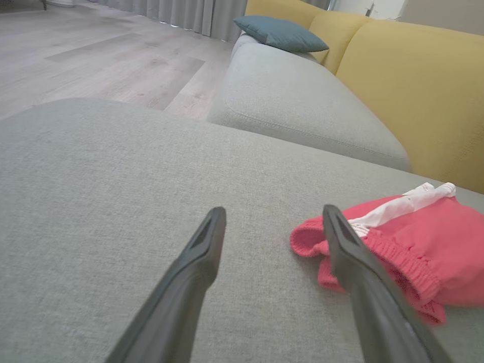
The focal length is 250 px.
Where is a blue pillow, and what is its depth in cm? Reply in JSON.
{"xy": [280, 35], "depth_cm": 145.0}
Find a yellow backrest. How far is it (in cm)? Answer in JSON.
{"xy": [454, 101], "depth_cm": 63.6}
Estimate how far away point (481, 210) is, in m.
0.421
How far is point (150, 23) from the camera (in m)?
2.775
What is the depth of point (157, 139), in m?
0.309
